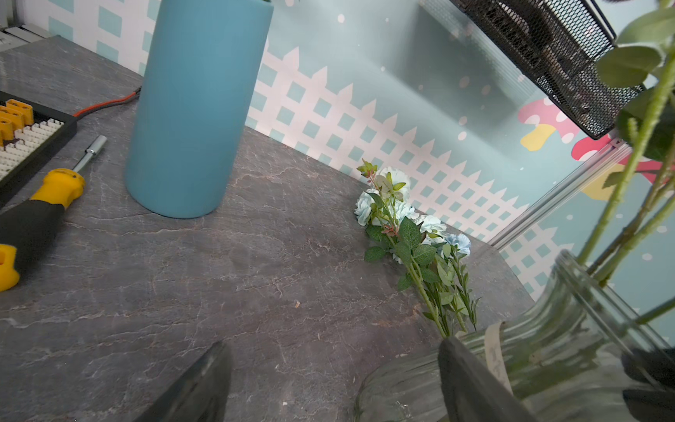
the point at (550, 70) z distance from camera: 0.39 meters
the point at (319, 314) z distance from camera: 0.30 meters
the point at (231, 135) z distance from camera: 0.25 meters
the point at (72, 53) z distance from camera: 0.36 meters
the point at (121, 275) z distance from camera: 0.22 meters
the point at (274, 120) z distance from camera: 0.54 meters
